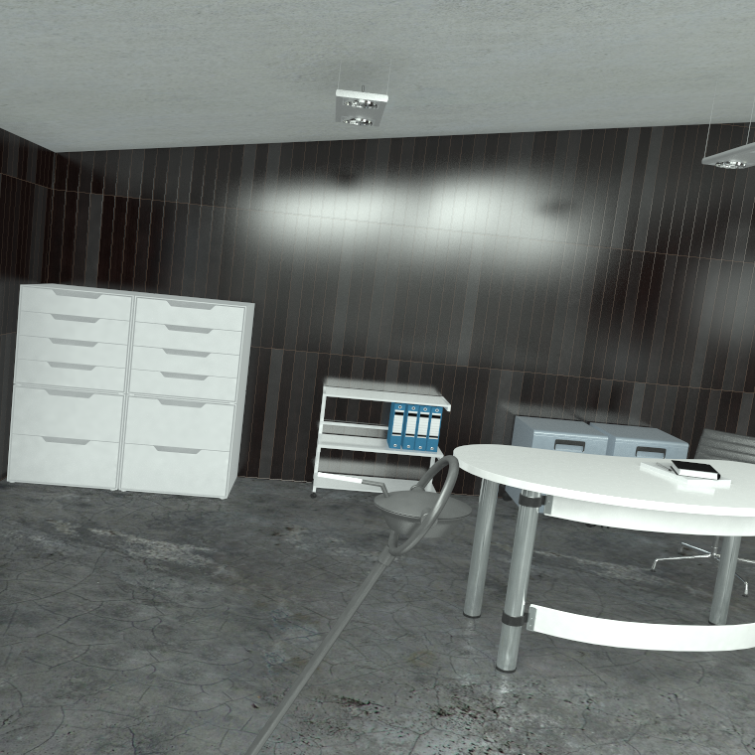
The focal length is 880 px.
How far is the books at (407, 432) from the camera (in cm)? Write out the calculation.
Opposite edges: (411, 404), (408, 449)
Actual span ≈ 29.1 cm
Apparent span = √((411 − 408)² + (449 − 404)²) = 45 px
Depth = focal length × actual span / apparent span = 880 × 29.1 / 45 = 569.1 cm
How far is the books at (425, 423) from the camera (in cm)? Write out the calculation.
Opposite edges: (425, 405), (420, 450)
Actual span ≈ 29.0 cm
Apparent span = √((425 − 420)² + (450 − 405)²) = 45 px
Depth = focal length × actual span / apparent span = 880 × 29.0 / 45 = 567.1 cm
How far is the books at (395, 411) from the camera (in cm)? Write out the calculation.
Opposite edges: (399, 403), (394, 448)
Actual span ≈ 29.4 cm
Apparent span = √((399 − 394)² + (448 − 403)²) = 45 px
Depth = focal length × actual span / apparent span = 880 × 29.4 / 45 = 574.9 cm
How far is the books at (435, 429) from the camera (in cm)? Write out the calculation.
Opposite edges: (436, 406), (432, 451)
Actual span ≈ 29.6 cm
Apparent span = √((436 − 432)² + (451 − 406)²) = 45 px
Depth = focal length × actual span / apparent span = 880 × 29.6 / 45 = 578.8 cm
